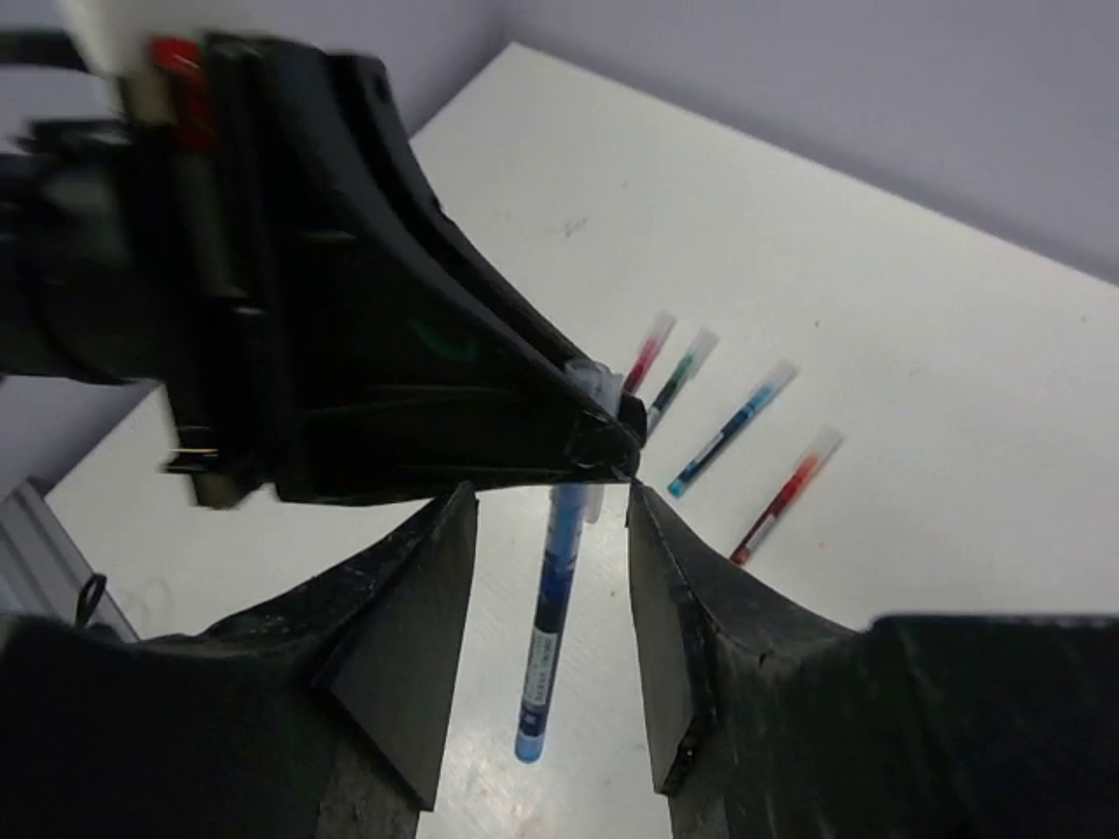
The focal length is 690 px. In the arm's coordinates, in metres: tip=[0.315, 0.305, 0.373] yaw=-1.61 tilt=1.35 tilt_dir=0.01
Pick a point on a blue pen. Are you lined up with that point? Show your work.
Blue pen: at (782, 374)
Where the gripper would land if lowered straight down: (693, 681)
Gap right in the image ≈ 0.087 m
Gap up in the image ≈ 0.227 m
Image right, in the arm's axes = (cos(yaw), sin(yaw)) = (cos(-1.61), sin(-1.61)) = (-0.039, -0.999)
Image up, in the arm's axes = (-sin(yaw), cos(yaw)) = (0.999, -0.039)
Move = gap right × image right + gap up × image up = 0.087 × (-0.039, -0.999) + 0.227 × (0.999, -0.039) = (0.223, -0.096) m
Target = tip + move = (0.315, 0.305) + (0.223, -0.096) = (0.538, 0.209) m
Distance to move = √(0.223² + (-0.096)²) = 0.243 m
Lined up (within 0.02 m)? 0.243 ≥ 0.02, so no
